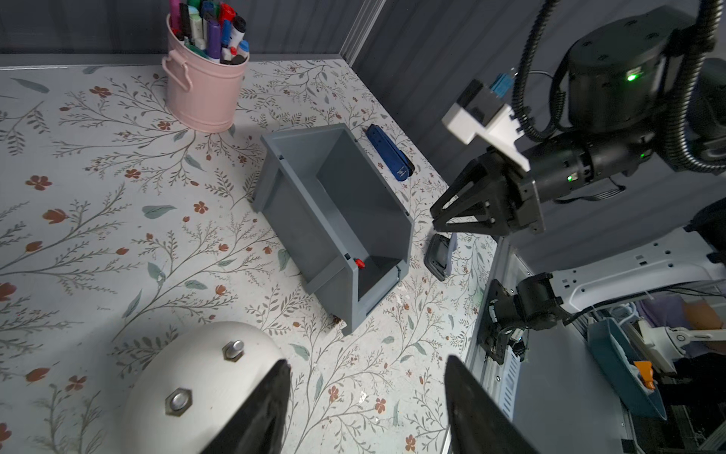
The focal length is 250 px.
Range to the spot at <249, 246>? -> Depth: 13.9 inches.
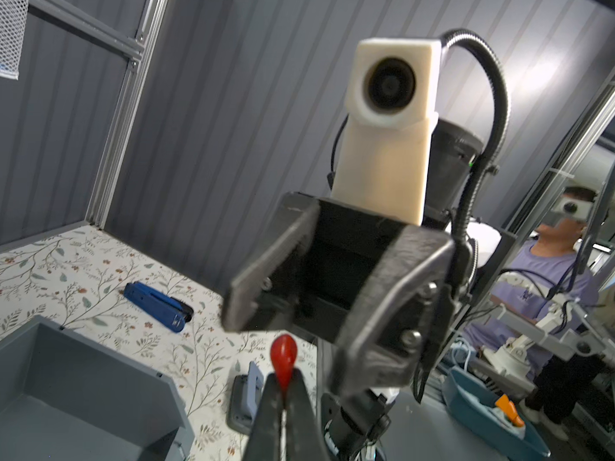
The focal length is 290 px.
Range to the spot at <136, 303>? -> Depth: 23.9 inches.
